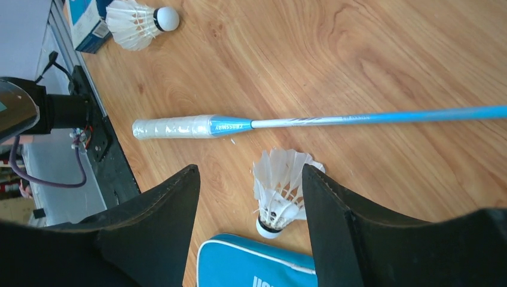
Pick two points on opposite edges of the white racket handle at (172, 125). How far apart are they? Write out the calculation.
Real size ~ 2.3 cm
Edges: (172, 117), (173, 137)
Size in pixels = sqrt((173 - 172)**2 + (137 - 117)**2) = 20 px
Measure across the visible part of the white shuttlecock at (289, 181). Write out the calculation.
Real size ~ 5.9 cm
Edges: (288, 150), (291, 221)
Size in pixels = sqrt((291 - 288)**2 + (221 - 150)**2) = 71 px
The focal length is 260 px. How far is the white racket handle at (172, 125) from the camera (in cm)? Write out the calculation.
Distance = focal length * real size / size in pixels = 260 * 2.3 / 20 = 29.9 cm
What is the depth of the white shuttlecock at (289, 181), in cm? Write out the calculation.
Distance = focal length * real size / size in pixels = 260 * 5.9 / 71 = 21.6 cm
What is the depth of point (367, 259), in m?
0.07
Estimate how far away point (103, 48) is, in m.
0.45
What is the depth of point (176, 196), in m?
0.11
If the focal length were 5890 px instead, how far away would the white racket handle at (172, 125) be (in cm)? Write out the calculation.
Distance = focal length * real size / size in pixels = 5890 * 2.3 / 20 = 677.3 cm
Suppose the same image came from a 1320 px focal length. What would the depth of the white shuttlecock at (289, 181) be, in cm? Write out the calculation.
Distance = focal length * real size / size in pixels = 1320 * 5.9 / 71 = 109.7 cm
